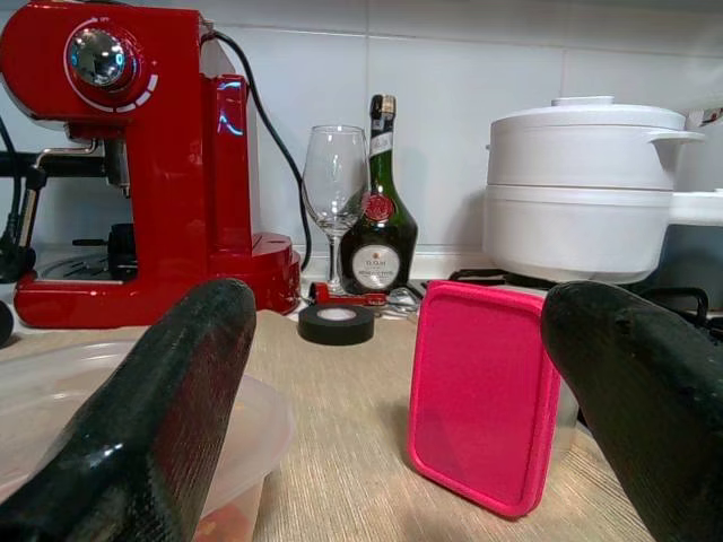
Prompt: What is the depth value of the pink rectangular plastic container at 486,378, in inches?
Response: roughly 7.5in

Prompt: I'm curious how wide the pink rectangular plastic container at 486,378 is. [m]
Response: roughly 0.065m

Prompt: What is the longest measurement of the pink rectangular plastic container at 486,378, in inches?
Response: roughly 3.6in

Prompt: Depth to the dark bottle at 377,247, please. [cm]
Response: roughly 54.6cm

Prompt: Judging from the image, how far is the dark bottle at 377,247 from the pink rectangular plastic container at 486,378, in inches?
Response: roughly 14.3in

